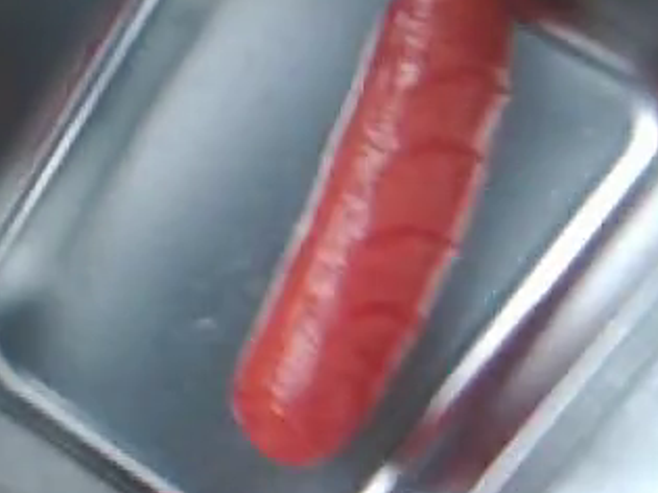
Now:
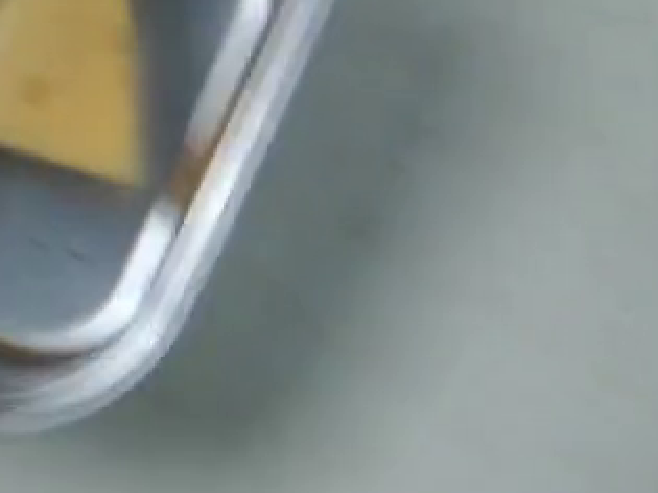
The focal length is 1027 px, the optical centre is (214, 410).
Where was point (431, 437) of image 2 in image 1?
out of view
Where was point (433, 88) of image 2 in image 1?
out of view
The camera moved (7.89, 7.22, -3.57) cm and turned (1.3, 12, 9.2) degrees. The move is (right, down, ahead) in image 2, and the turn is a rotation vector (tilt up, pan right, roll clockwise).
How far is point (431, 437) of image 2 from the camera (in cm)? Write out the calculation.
In image 1: out of view, so can't triangulate
Estimated depth ~ 26.5 cm
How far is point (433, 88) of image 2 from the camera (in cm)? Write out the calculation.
In image 1: out of view, so can't triangulate
Estimated depth ~ 25.3 cm
